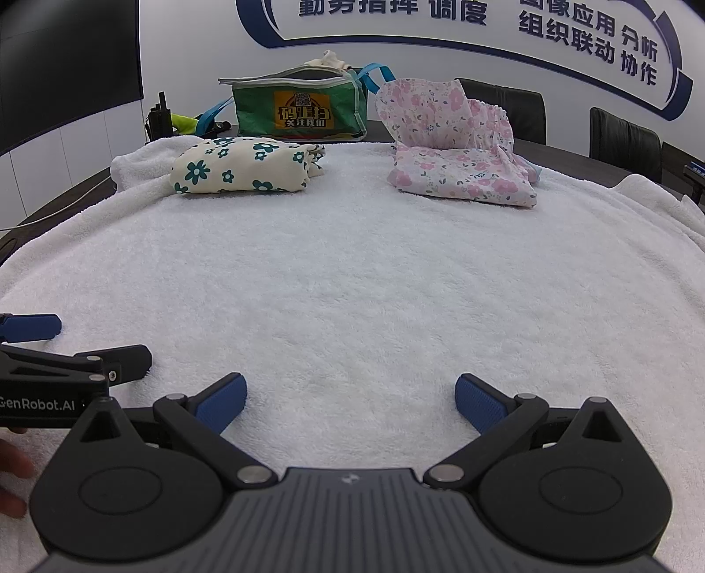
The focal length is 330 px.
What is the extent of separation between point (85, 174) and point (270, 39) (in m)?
1.801

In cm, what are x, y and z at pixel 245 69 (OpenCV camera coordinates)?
(-91.4, -197.4, 219.8)

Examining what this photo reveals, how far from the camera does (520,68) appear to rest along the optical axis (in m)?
1.876

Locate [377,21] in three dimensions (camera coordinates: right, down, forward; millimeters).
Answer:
(197, -2161, 1868)

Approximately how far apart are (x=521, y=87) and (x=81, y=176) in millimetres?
3283

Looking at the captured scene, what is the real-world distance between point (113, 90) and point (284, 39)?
1.410m

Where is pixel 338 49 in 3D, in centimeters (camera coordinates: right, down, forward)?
(-11.4, -198.9, 205.5)

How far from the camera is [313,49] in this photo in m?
2.073

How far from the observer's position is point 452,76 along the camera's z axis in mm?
2052

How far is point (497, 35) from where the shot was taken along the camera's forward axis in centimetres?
174.5

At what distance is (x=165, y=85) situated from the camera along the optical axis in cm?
198.5

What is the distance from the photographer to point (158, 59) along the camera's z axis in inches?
70.96

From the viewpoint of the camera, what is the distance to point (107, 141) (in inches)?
64.02

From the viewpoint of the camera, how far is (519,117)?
4.493ft

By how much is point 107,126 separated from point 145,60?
27.77 inches

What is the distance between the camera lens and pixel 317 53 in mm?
2093

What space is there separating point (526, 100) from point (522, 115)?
10.6cm

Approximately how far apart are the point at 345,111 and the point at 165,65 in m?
2.479
